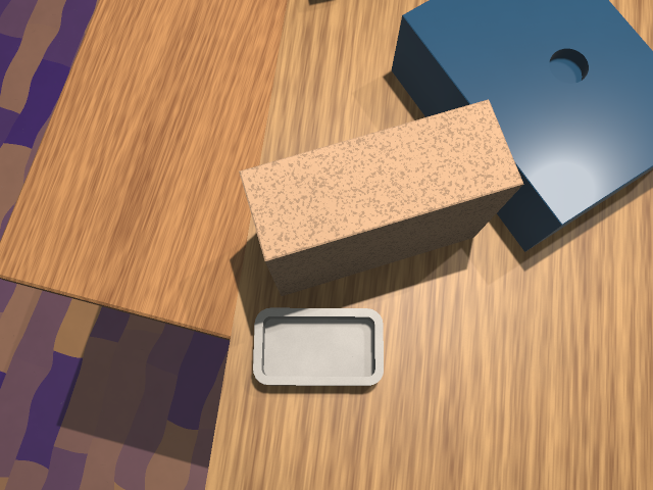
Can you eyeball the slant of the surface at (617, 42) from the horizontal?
0°
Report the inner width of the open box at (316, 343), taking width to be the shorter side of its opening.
3.9 centimetres
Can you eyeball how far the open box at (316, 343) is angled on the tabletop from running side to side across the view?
0°
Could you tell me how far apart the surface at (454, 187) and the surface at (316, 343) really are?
15.1 centimetres
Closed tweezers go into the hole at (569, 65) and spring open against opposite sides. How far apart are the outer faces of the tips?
2.6 centimetres
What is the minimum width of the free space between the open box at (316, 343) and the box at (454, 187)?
1.1 centimetres
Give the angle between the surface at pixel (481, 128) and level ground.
0°
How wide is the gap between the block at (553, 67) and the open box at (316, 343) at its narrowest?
11.6 centimetres
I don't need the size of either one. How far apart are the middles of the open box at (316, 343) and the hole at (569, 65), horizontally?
24.0 centimetres
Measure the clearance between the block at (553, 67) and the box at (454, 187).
1.1 centimetres
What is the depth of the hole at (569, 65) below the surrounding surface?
1.1 centimetres
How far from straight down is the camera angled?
14°
